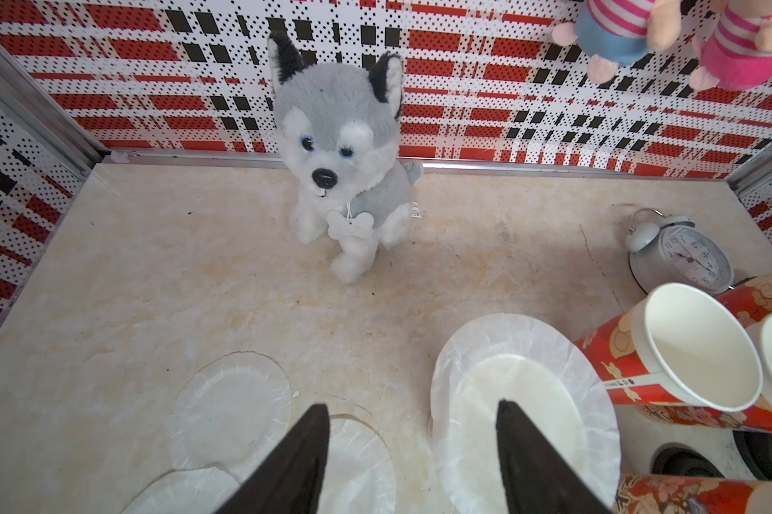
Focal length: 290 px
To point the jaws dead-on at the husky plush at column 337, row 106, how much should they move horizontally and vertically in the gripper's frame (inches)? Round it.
2 left and 3 up
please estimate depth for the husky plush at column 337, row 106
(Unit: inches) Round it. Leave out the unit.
9
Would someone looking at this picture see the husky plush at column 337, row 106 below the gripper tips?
no
